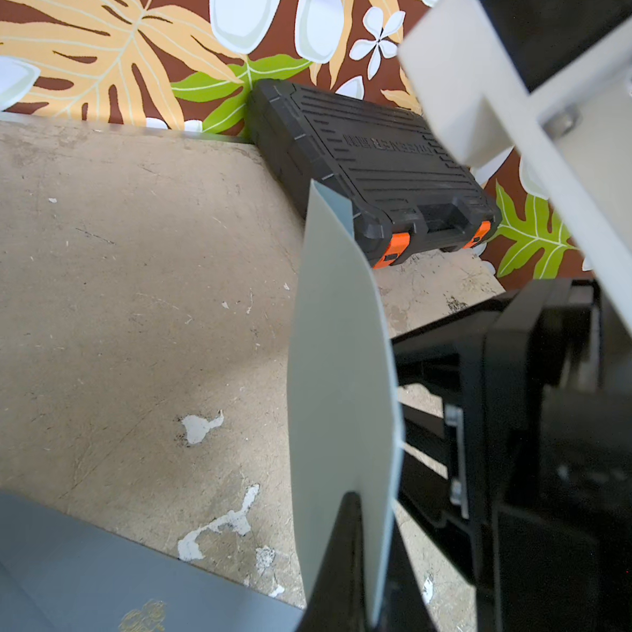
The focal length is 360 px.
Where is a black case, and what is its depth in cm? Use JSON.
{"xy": [366, 147], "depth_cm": 50.7}
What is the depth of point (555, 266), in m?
0.656
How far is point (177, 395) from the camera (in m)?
0.277
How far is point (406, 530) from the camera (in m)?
0.310
